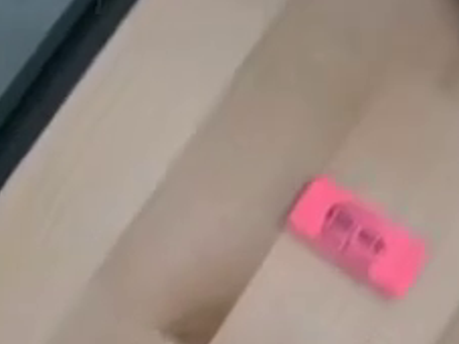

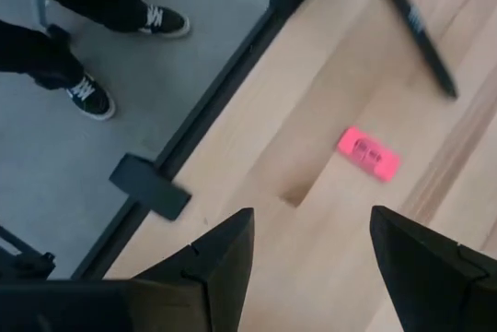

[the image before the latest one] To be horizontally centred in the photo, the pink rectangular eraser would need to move left.
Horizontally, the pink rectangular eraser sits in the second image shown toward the right.
